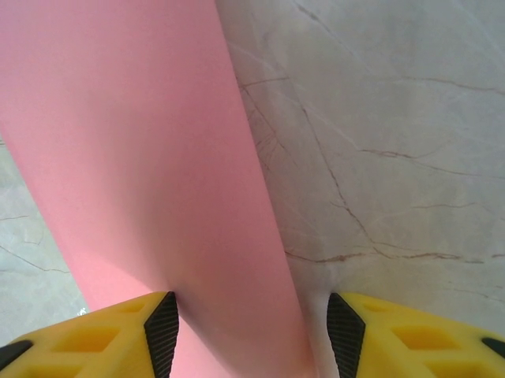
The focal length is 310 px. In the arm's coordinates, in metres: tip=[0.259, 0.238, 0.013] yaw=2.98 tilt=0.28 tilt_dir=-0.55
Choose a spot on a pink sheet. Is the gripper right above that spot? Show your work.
Pink sheet: pixel (125, 129)
Where the gripper would land: (256, 300)
Gap right in the picture ≈ -0.038 m
Gap up in the picture ≈ 0.051 m
Picture right, in the arm's axes = (cos(yaw), sin(yaw)) = (cos(2.98), sin(2.98)) = (-0.987, 0.161)
Picture up, in the arm's axes = (-sin(yaw), cos(yaw)) = (-0.161, -0.987)
Move = gap right · picture right + gap up · picture up = -0.038 · (-0.987, 0.161) + 0.051 · (-0.161, -0.987) = (0.029, -0.056) m
Goal = tip + move = (0.259, 0.238) + (0.029, -0.056) = (0.288, 0.182) m
Length of the move = √(0.029² + (-0.056)²) = 0.063 m
Lined up (within 0.02 m)? 0.063 ≥ 0.02, so no
